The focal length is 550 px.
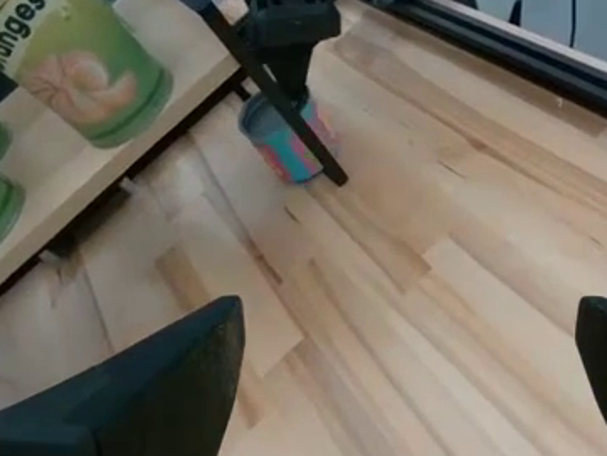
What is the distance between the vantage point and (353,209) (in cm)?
42.3

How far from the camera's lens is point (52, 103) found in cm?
32.6

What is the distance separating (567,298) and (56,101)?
0.31 metres

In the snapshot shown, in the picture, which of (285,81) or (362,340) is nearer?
(362,340)

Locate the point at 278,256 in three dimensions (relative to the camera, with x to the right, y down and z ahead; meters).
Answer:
(-0.018, 0.022, 0.436)

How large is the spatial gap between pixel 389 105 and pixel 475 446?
0.29 meters

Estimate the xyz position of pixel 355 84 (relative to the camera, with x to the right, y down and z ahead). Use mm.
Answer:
(49, -132, 504)

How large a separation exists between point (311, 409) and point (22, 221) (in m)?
0.21

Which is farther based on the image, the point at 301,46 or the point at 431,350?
the point at 301,46

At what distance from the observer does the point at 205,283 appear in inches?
18.17

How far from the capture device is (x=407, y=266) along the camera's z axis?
14.54 inches

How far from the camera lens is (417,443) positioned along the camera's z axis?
0.30 m

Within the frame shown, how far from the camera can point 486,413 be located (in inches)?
11.49

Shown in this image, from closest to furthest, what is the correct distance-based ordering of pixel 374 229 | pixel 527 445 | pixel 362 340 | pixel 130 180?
pixel 527 445 → pixel 362 340 → pixel 374 229 → pixel 130 180

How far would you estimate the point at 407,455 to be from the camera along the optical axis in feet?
0.99

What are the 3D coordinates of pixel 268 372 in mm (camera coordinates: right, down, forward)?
(-23, 99, 382)

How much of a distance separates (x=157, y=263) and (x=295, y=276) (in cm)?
15.4

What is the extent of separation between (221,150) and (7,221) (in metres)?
0.24

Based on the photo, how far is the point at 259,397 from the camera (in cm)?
37.5

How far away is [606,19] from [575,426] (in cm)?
156.2

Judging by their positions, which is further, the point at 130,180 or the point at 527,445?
the point at 130,180

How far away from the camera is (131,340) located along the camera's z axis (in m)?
0.47

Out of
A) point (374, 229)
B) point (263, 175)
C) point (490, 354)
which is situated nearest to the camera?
point (490, 354)
